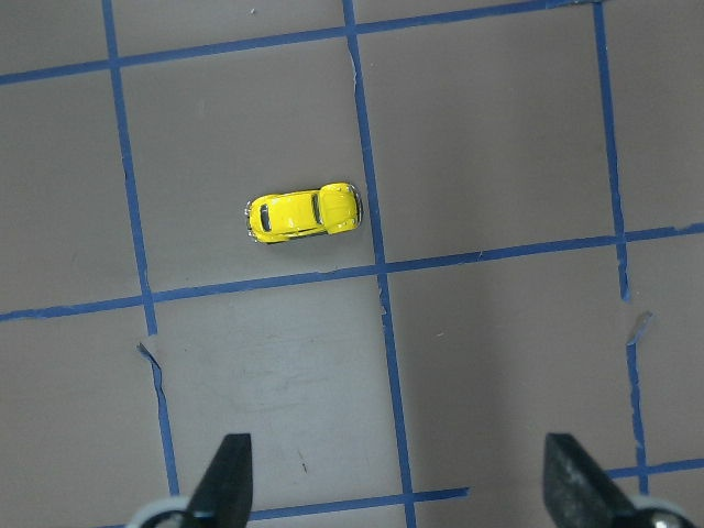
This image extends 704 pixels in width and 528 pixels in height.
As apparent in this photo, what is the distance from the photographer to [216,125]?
1.679 feet

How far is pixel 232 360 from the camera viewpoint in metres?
0.522

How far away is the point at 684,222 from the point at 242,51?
0.473 meters

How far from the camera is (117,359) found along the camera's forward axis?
524mm

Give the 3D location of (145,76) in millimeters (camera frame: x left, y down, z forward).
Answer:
(209, -190, 510)

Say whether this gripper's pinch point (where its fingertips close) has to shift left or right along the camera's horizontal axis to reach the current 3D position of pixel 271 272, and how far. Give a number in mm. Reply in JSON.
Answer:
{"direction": "left", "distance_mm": 98}

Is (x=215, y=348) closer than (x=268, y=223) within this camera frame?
No

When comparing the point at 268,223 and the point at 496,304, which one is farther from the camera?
the point at 496,304

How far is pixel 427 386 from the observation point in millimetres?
521

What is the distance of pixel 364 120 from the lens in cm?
51.0

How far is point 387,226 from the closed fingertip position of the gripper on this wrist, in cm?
36.8

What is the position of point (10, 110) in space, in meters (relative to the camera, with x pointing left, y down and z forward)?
(0.348, -0.157, 0.513)

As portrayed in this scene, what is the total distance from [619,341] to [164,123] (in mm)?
509

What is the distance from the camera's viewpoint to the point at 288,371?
1.713 feet

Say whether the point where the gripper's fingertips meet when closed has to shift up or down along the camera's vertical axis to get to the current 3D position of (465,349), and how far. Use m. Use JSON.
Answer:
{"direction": "down", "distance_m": 0.027}

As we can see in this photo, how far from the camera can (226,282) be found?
20.44 inches

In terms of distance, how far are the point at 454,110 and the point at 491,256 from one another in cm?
15.0

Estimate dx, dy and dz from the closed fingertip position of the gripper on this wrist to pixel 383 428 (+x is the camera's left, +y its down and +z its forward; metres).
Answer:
(-0.017, 0.109, 0.363)

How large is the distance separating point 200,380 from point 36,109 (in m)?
0.320

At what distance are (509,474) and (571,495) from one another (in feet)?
1.438

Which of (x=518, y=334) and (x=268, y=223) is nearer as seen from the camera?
(x=268, y=223)

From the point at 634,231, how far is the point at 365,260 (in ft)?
0.885

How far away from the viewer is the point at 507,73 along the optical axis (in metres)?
0.505

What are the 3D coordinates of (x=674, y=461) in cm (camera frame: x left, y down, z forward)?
(-32.8, 20.0, 52.0)

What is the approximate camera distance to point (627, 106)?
504 mm
